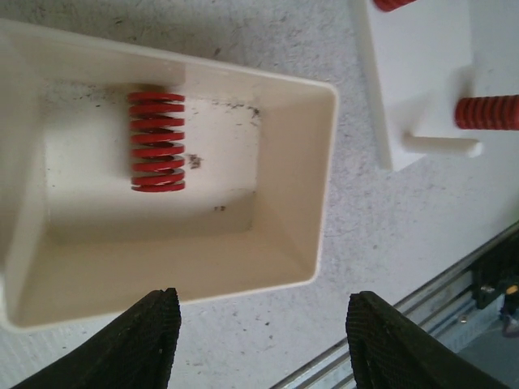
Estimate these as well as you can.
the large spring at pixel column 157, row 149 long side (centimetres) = 5.3
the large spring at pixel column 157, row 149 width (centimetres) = 2.8
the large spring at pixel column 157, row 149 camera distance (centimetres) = 17.3
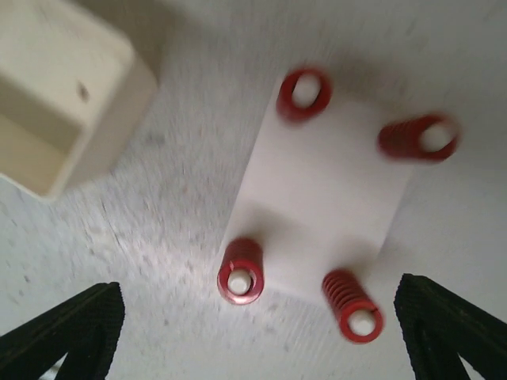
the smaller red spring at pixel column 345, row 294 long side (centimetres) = 5.5
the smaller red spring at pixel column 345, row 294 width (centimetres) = 2.4
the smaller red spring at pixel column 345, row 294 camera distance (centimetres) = 19.9
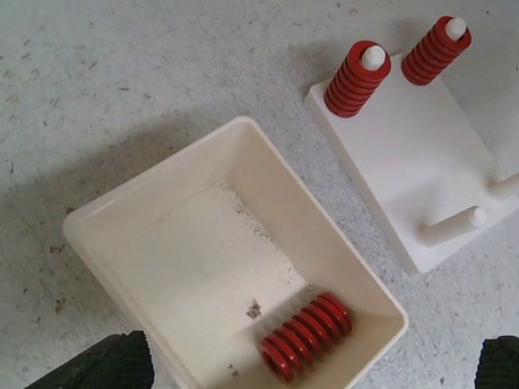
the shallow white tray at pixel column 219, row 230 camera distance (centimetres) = 28.9
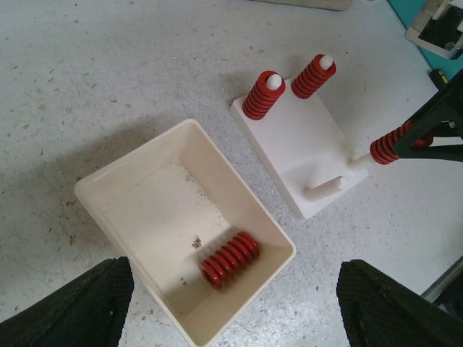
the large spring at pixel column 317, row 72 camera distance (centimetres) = 32.2
